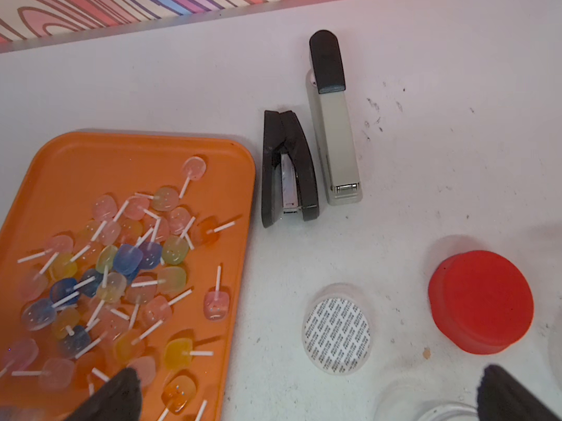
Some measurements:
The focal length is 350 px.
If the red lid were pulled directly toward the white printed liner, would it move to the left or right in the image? left
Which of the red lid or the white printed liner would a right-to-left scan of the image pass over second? the white printed liner
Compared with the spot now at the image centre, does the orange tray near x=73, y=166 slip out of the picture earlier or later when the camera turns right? earlier
